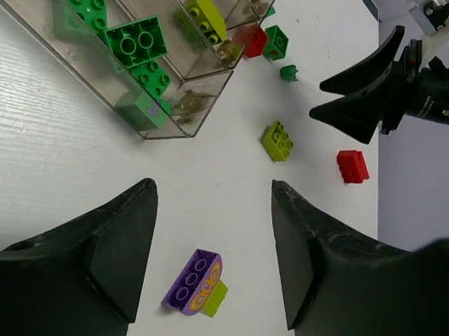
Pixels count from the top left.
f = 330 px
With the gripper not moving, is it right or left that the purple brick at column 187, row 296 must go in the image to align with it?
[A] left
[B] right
B
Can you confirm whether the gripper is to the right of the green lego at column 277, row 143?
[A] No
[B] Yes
A
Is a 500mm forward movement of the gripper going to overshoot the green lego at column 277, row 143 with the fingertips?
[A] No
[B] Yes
B
